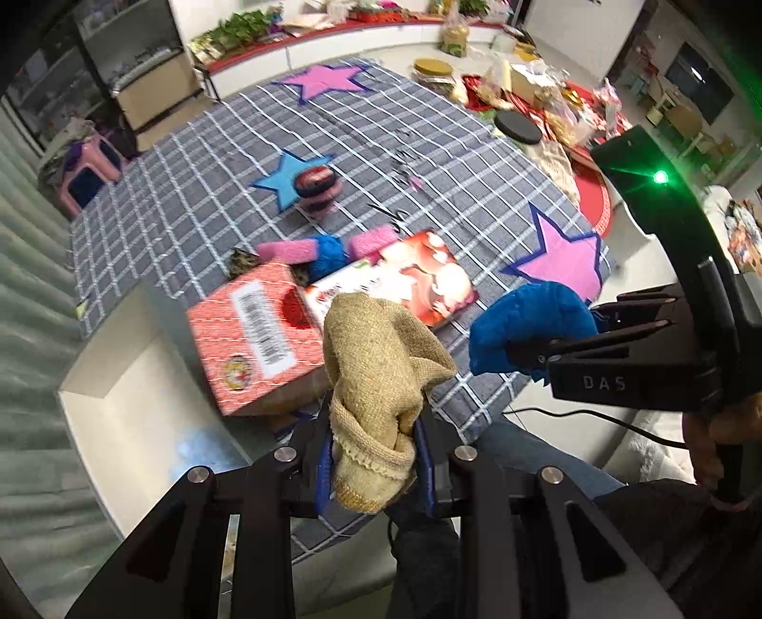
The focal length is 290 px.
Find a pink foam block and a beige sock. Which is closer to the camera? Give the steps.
Pink foam block: pixel (366, 244), depth ≈ 28.0 cm
Beige sock: pixel (382, 355), depth ≈ 9.4 cm
Depths: 9.4 < 28.0
Closer: beige sock
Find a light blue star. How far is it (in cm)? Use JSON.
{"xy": [292, 166], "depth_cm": 39.1}
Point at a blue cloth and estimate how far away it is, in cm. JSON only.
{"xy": [546, 310], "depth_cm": 15.6}
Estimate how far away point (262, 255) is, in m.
0.29
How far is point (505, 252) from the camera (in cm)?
36.1
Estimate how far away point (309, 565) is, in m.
0.67
